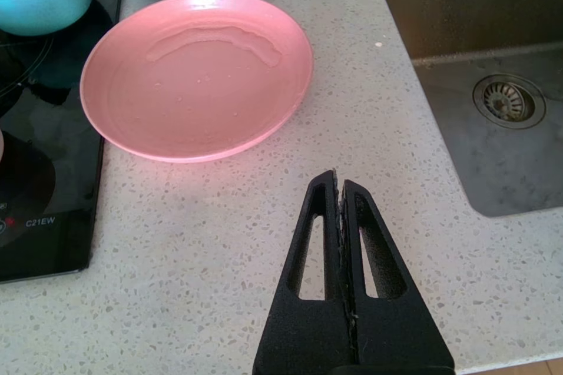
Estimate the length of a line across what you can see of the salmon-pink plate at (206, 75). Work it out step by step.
Actual size ~ 20.0 cm
Opposite edges: (80, 97), (313, 58)
Apparent size = sqrt((313 - 80)**2 + (97 - 58)**2) = 236 px
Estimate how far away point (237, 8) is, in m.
0.39
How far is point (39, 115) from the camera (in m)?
0.35
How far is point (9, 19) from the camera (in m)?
0.38
